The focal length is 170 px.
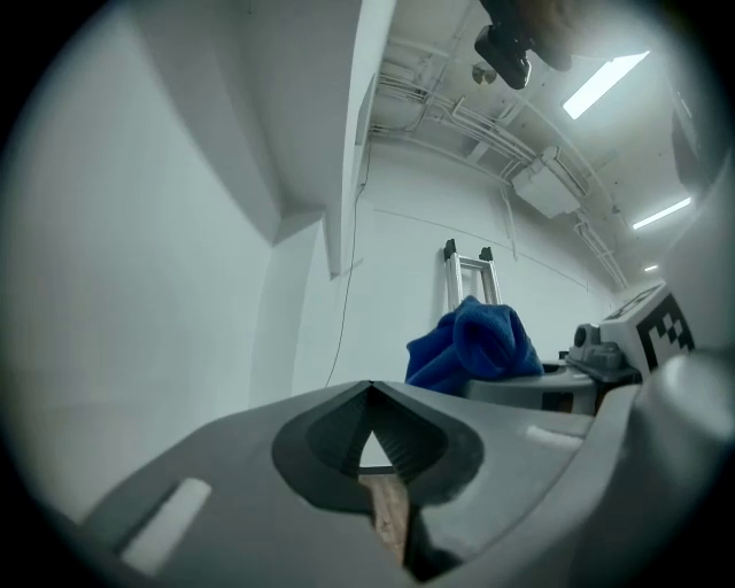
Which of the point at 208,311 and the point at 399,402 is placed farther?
the point at 208,311

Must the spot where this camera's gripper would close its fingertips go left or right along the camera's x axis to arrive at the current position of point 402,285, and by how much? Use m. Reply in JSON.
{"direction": "right", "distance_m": 0.240}

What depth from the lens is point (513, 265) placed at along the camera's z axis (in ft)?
5.266

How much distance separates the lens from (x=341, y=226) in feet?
1.978

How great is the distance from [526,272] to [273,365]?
247.7 cm

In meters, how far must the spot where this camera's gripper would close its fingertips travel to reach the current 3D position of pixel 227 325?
0.313

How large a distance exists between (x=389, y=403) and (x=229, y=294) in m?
0.325

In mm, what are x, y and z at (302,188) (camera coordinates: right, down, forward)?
(-188, -292, 423)

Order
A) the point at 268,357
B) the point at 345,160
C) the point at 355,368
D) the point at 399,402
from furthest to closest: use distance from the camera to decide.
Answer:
1. the point at 355,368
2. the point at 268,357
3. the point at 345,160
4. the point at 399,402

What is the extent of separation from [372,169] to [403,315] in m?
1.402

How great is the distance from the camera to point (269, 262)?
41.5 centimetres

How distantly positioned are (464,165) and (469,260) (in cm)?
139.2

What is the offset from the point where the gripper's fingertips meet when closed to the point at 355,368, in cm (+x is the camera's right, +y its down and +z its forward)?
(-10.6, 45.2, 100.5)

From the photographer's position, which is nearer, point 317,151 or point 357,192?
point 317,151

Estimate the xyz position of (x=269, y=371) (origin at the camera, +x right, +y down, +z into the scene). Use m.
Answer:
(-0.253, 0.197, 0.379)

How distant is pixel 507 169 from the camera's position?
1.574 m

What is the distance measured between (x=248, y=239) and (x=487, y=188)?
101.11 inches

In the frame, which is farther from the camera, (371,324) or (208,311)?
(371,324)

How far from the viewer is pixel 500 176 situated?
5.612ft

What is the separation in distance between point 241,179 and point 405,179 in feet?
5.582

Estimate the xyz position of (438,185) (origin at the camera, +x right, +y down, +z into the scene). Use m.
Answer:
(0.720, -1.145, 1.592)

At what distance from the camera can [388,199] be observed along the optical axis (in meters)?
1.441

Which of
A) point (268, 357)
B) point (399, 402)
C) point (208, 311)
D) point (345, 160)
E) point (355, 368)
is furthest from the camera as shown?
point (355, 368)

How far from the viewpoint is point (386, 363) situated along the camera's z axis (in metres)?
1.171

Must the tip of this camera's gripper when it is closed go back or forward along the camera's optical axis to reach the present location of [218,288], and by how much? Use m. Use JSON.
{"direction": "forward", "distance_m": 0.123}

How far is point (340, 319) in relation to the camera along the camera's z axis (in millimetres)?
1147

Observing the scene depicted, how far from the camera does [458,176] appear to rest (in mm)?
1684
